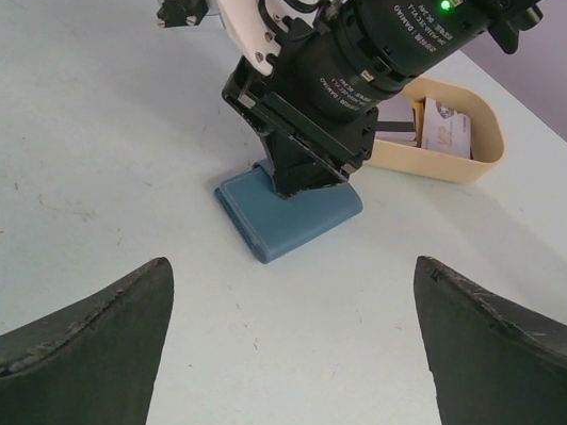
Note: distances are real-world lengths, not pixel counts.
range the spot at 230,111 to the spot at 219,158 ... 2.2 in
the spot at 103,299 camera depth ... 4.2 in
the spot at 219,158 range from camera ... 15.4 in
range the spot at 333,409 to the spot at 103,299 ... 10.1 in
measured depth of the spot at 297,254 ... 14.6 in
